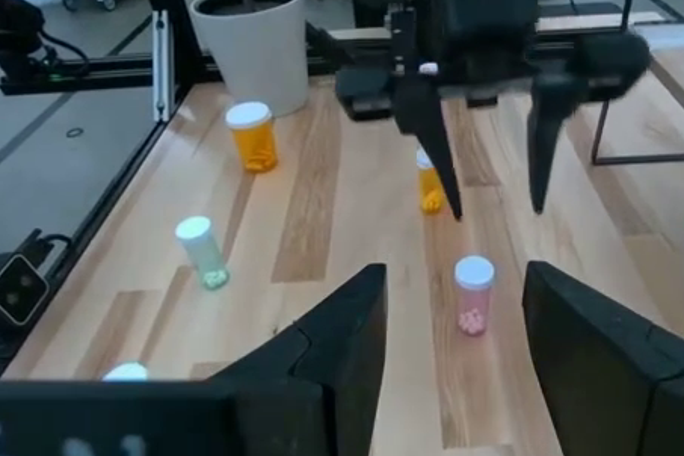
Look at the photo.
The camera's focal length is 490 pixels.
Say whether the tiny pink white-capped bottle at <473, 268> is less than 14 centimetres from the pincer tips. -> No.
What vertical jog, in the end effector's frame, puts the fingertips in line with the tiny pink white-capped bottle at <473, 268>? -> Down by 10.5 centimetres.
